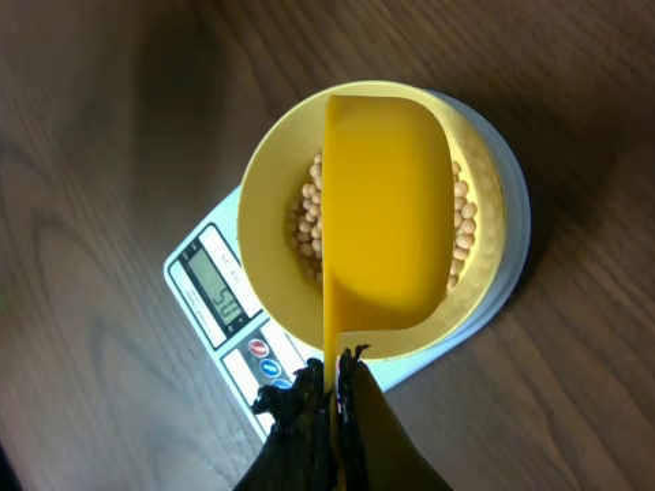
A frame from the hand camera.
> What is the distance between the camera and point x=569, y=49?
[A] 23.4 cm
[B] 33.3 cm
[A] 23.4 cm
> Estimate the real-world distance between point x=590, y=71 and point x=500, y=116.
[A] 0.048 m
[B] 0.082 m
[A] 0.048 m
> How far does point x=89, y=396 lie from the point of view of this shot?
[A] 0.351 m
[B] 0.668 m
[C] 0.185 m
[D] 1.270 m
[A] 0.351 m
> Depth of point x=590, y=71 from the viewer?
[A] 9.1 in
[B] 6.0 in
[A] 9.1 in
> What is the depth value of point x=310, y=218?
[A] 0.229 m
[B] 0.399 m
[A] 0.229 m
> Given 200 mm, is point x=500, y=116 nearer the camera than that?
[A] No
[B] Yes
[A] No
